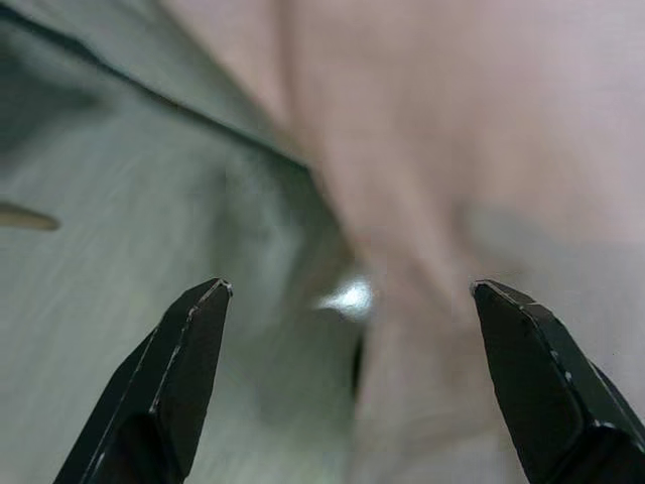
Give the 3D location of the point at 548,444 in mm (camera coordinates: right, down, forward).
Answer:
(41, 38, 76)

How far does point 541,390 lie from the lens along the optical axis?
0.077m

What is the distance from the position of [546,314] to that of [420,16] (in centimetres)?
9.6

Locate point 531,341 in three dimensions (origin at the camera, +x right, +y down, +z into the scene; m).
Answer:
(0.041, 0.020, 0.081)

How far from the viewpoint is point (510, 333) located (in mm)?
91

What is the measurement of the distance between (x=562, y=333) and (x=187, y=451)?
78mm

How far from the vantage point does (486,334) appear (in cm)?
10.6

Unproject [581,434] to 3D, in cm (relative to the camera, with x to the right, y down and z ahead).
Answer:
(4.1, 3.1, 6.6)

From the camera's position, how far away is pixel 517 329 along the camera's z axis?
0.087 m

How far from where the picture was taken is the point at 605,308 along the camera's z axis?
109 mm

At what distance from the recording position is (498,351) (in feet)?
0.321

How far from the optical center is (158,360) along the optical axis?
2.80 inches

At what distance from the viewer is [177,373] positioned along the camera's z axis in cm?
7.5

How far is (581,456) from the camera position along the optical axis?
2.70 inches

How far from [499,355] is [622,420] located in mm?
32
